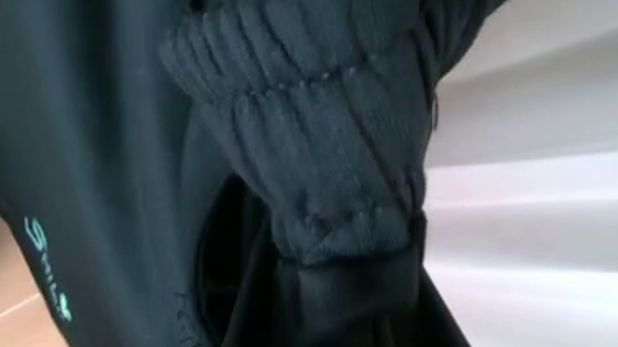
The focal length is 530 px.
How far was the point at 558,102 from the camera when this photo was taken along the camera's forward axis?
2.295 feet

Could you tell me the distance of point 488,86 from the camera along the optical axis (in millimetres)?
788

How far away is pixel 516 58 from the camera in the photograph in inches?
28.76

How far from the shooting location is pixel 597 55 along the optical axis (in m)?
0.641

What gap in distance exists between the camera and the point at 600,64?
0.641 meters

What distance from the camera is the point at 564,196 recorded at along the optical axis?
0.743 metres

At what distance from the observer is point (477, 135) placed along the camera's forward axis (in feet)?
2.732
